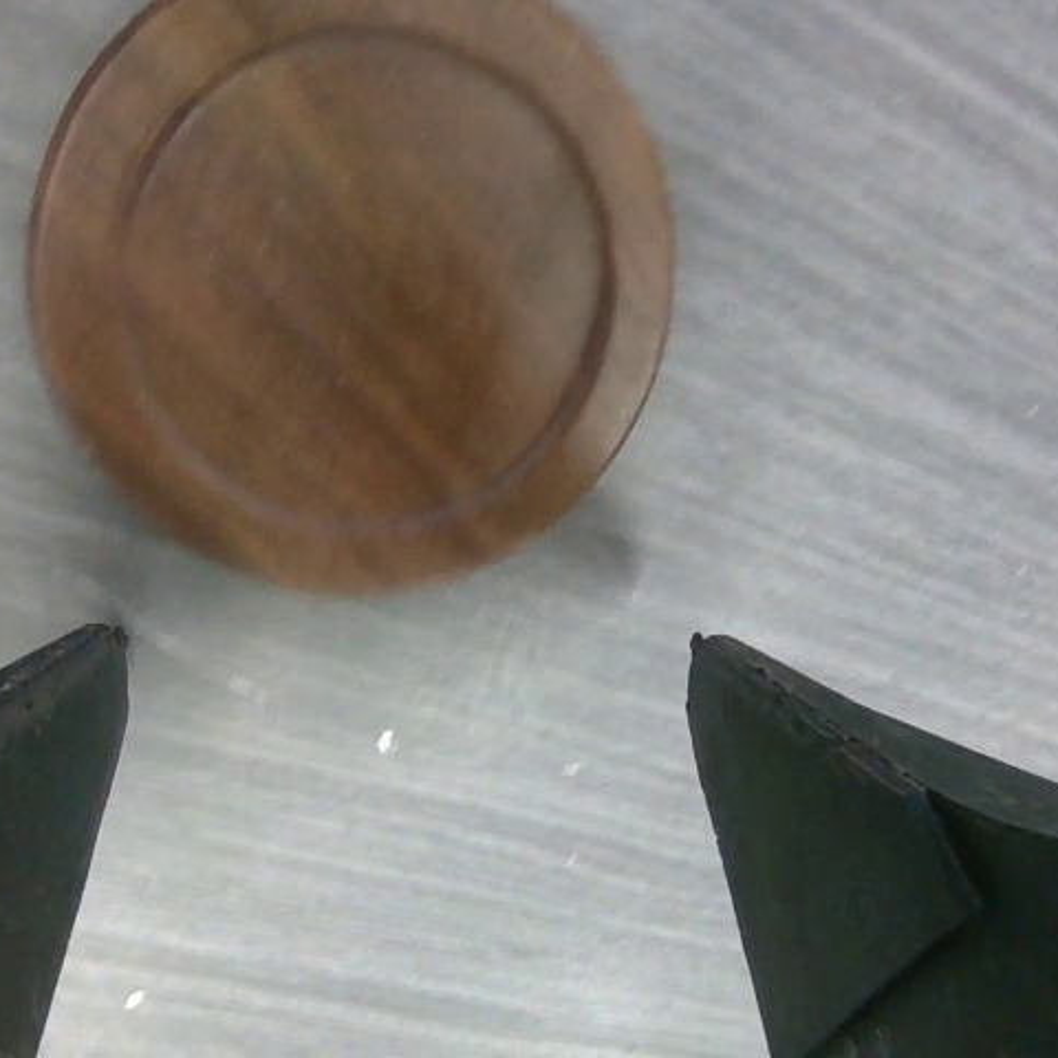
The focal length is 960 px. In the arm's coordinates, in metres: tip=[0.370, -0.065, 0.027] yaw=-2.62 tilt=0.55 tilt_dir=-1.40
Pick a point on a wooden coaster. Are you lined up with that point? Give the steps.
Wooden coaster: pixel (353, 263)
Where the gripper would land: (392, 620)
Gap right in the picture ~ -0.006 m
Gap up in the picture ~ 0.059 m
Picture right, in the arm's axes = (cos(yaw), sin(yaw)) = (cos(-2.62), sin(-2.62)) = (-0.867, -0.498)
Picture up, in the arm's axes = (-sin(yaw), cos(yaw)) = (0.498, -0.867)
Move = gap right * picture right + gap up * picture up = -0.006 * (-0.867, -0.498) + 0.059 * (0.498, -0.867) = (0.035, -0.048) m
Target = tip + move = (0.370, -0.065) + (0.035, -0.048) = (0.405, -0.113) m
Length of the move = sqrt(0.035**2 + (-0.048)**2) = 0.059 m
Lined up (within 0.02 m)? 0.059 >= 0.02, so no
